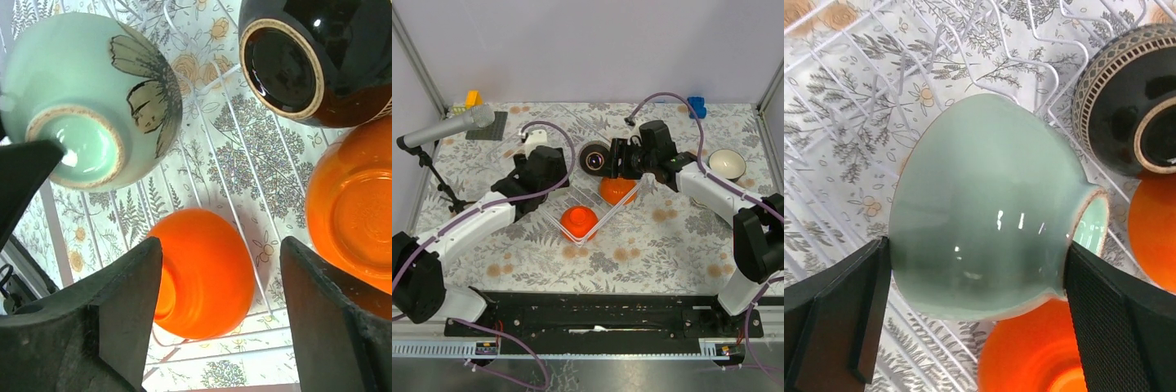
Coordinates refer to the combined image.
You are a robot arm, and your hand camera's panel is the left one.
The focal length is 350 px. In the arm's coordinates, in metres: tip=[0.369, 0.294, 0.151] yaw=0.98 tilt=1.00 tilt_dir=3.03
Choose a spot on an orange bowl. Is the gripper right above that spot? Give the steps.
Orange bowl: at (203, 273)
Going straight down, the gripper lands at: (334, 219)
Error right in the picture ≈ -0.073 m
Error up in the picture ≈ -0.038 m
Picture right, in the arm's axes = (cos(yaw), sin(yaw)) = (cos(0.98), sin(0.98)) = (0.557, 0.830)
Picture up, in the arm's axes = (-sin(yaw), cos(yaw)) = (-0.830, 0.557)
Move = error right × picture right + error up × picture up = -0.073 × (0.557, 0.830) + (-0.038) × (-0.830, 0.557) = (-0.009, -0.082) m
Target = tip + move = (0.369, 0.294) + (-0.009, -0.082) = (0.360, 0.212) m
Length of the move = √((-0.009)² + (-0.082)²) = 0.082 m
Lined up (within 0.02 m)? 0.082 ≥ 0.02, so no
